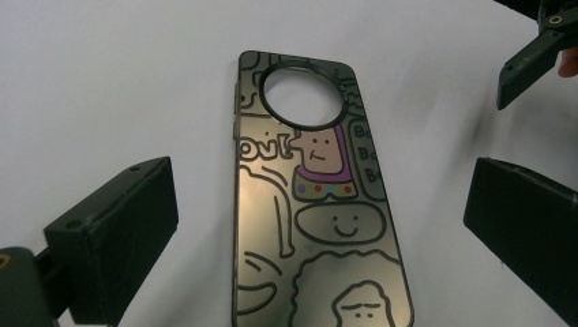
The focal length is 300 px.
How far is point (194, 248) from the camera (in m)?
0.133
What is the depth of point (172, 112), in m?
0.168
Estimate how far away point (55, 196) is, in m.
0.132
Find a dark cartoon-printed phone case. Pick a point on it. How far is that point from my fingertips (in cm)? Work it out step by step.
Where the fingertips would meet: at (315, 180), depth: about 11.2 cm
Dark cartoon-printed phone case: at (319, 275), depth: about 12.7 cm
Ahead = object depth - fingertip depth = 12.7 - 11.2 = 1.5 cm
Right of the fingertips: about 0.3 cm
Down from the fingertips: about 4.2 cm
Distance = sqrt(ahead^2 + right^2 + down^2) = sqrt(1.5^2 + 0.3^2 + 4.2^2) = 4.5 cm
